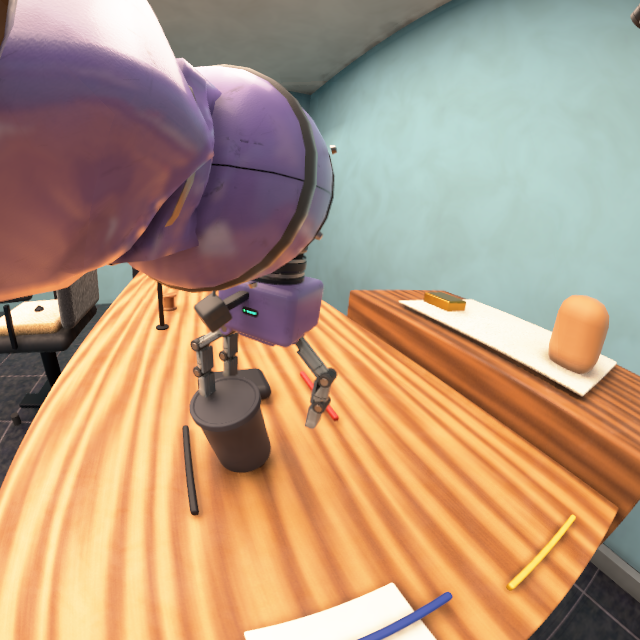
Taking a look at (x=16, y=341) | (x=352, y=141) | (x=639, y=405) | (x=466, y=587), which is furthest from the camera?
(x=352, y=141)

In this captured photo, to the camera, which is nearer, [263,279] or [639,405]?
[263,279]

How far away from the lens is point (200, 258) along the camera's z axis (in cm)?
11.3

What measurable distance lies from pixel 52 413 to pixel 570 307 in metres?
1.06

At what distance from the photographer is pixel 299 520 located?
12.47 inches

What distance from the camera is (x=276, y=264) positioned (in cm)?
15.5

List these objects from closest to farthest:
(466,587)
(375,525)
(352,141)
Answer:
(466,587)
(375,525)
(352,141)

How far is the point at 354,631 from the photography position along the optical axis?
0.567 ft

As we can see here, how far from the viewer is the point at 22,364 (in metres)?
1.64

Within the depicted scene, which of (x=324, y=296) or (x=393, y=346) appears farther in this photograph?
(x=324, y=296)

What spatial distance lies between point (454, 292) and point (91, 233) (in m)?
1.86

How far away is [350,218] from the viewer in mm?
2765

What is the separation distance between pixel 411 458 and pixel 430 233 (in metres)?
1.71

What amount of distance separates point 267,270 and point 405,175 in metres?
2.20

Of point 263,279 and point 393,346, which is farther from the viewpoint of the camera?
point 393,346

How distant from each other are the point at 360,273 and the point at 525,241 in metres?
1.59

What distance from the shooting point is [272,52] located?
89.21 inches

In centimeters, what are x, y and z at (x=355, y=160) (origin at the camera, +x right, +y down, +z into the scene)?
(33.6, -150.8, 259.0)

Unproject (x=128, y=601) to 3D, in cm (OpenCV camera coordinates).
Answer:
(-19.2, 28.2, 16.5)

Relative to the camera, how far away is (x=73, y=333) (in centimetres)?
110.9

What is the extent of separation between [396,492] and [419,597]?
0.537 ft

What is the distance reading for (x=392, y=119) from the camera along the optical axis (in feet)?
6.63

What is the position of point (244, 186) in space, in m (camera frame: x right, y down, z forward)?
(-0.027, -0.048, 0.100)
